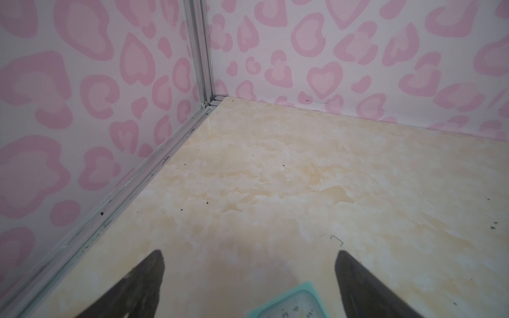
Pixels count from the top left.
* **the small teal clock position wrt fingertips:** Right by 4.1 cm, then down by 7.0 cm, then forward by 1.5 cm.
